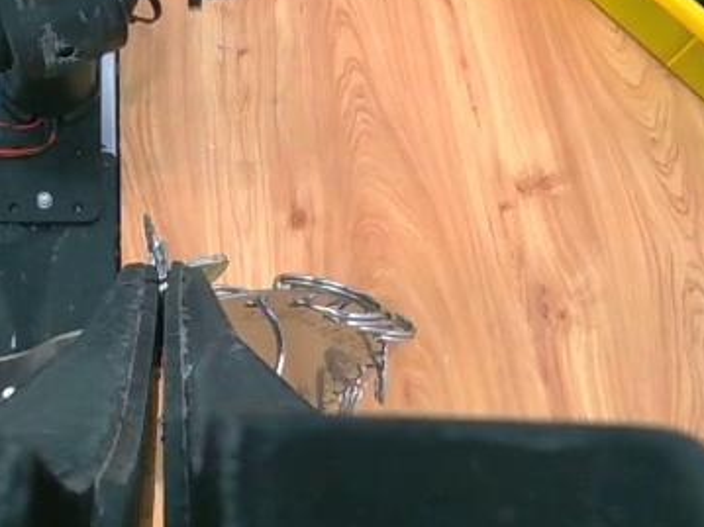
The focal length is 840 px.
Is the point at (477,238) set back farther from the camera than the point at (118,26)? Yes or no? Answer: yes
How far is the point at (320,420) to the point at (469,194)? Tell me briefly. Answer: Approximately 565 millimeters.
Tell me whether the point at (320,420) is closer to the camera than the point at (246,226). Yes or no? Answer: yes
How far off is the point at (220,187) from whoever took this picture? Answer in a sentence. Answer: That's 549 millimeters.
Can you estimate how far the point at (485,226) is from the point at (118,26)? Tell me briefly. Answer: approx 280 millimeters
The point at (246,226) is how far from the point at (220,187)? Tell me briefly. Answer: Looks like 32 millimeters.
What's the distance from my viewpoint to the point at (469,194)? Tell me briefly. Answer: Roughly 593 millimeters from the viewpoint.
